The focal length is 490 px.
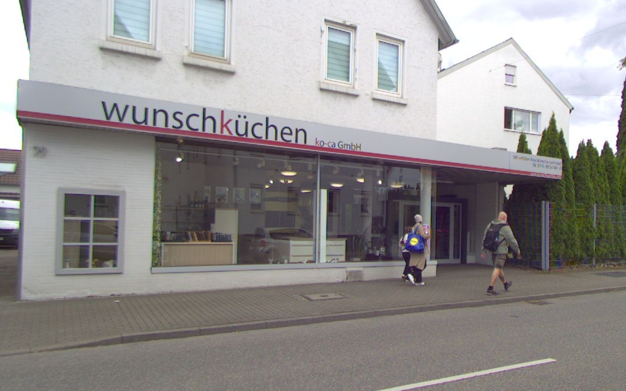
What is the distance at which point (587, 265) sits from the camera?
1522cm

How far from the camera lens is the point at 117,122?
9.34 m

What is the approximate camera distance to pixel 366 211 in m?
15.7

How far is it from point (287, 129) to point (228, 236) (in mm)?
3855

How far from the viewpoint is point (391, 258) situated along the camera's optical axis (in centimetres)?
1235

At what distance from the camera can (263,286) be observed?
34.1 feet

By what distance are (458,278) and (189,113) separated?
7.20 meters

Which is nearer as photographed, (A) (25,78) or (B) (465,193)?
(A) (25,78)

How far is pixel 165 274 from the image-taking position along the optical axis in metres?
10.1

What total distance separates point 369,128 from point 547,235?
24.8 ft

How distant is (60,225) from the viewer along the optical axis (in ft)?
32.0

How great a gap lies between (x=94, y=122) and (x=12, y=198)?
5.97 ft

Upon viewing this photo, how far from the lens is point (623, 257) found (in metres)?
17.3

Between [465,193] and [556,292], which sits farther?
[465,193]

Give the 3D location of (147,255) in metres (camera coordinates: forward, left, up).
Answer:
(9.98, 3.15, -1.13)

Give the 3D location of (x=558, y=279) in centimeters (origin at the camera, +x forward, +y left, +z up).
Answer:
(1221, -640, -211)

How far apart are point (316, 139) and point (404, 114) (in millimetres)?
2980

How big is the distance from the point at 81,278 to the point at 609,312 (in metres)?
9.44

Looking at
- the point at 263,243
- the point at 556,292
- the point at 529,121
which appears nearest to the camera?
the point at 556,292

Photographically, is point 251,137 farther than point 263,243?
No

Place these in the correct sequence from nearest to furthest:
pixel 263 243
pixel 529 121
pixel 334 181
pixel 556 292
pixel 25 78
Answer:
pixel 25 78 < pixel 556 292 < pixel 263 243 < pixel 334 181 < pixel 529 121

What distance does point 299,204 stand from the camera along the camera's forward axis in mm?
19706

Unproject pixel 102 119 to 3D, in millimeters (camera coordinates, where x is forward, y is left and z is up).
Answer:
(9231, 3652, 1272)
